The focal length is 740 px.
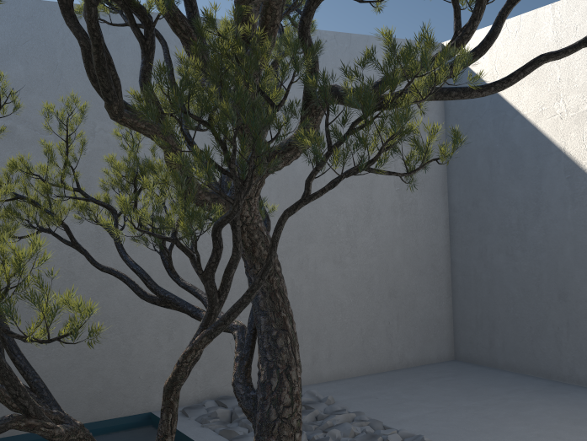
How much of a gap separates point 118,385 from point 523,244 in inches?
124

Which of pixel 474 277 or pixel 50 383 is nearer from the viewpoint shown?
pixel 50 383

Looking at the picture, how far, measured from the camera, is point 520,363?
18.7 feet

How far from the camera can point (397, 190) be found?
618 centimetres

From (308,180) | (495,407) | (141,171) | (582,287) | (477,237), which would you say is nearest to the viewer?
(308,180)

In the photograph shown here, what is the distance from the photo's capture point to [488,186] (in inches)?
235

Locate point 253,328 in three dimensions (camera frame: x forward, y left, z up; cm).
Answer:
(247, 13, -36)

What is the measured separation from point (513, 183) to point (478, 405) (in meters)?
1.82

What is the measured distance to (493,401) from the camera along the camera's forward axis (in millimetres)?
4900

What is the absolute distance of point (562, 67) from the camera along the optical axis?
5258 mm

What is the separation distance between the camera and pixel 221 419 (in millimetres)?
4855

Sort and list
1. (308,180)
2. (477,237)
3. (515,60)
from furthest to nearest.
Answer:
(477,237), (515,60), (308,180)

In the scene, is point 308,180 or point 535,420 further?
point 535,420

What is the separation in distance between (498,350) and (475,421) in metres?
1.57

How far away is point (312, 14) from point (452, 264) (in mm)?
4714

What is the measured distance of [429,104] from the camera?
6.35 metres

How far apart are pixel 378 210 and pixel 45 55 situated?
2.75 meters

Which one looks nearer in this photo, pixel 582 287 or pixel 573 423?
pixel 573 423

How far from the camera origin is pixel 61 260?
492 cm

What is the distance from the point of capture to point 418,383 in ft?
18.3

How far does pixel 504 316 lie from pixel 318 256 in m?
1.56

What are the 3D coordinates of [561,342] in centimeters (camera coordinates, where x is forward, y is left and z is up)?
(534, -196, -89)

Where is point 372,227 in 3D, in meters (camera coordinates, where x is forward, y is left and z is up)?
(6.05, -0.65, -0.06)
